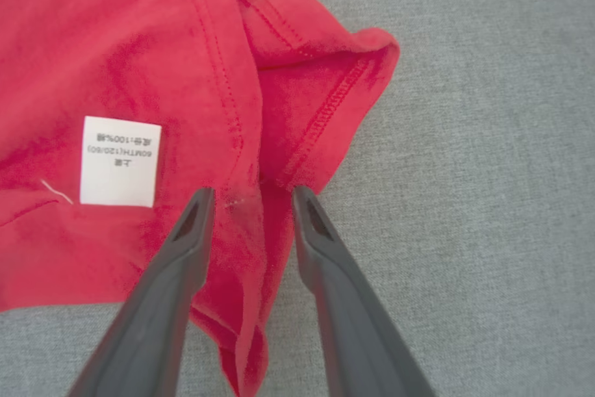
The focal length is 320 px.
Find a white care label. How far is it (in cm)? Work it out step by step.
Pixel: (121, 142)
Edges: (115, 205), (123, 120)
Apparent size = √((123 − 115)² + (205 − 120)²) = 85 px
Actual size ≈ 3.4 cm
Depth = focal length × actual size / apparent size = 320 × 3.4 / 85 = 12.8 cm
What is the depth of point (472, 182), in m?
0.15
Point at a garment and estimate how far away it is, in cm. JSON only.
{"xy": [31, 28], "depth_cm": 14.5}
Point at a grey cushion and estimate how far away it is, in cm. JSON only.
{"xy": [501, 194], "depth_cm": 14.5}
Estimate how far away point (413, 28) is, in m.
0.16
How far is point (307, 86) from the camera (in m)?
0.15
